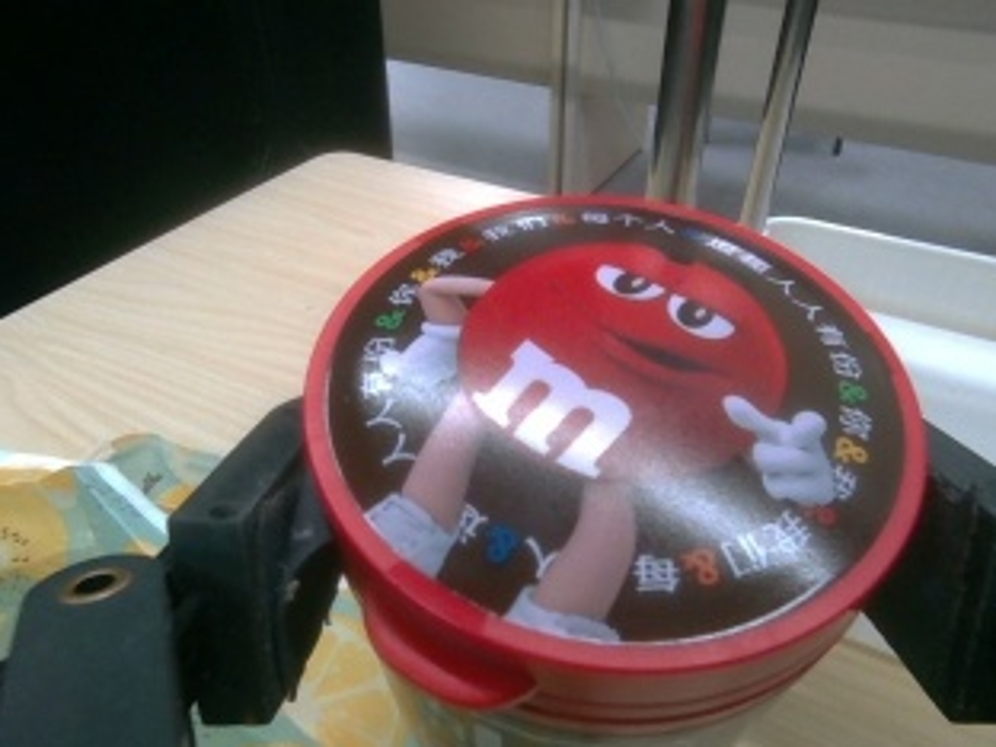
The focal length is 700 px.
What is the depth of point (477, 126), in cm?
220.3
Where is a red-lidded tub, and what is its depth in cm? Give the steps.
Location: (617, 429)
Endpoints: (317, 480), (920, 480)
Span in pixels = 920 - 317 = 603 px
True span ≈ 6.2 cm
Distance from the camera = focal length × true span / span in pixels = 700 × 6.2 / 603 = 7.2 cm
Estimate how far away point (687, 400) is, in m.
0.08
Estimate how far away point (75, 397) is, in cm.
35.2
